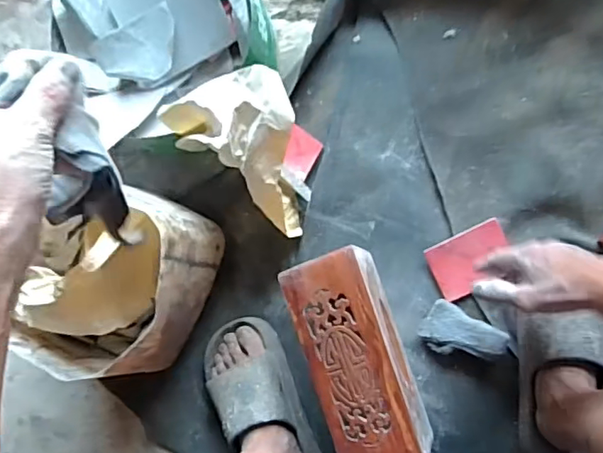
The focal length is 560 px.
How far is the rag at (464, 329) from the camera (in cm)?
71.4
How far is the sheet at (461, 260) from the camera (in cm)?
71.6
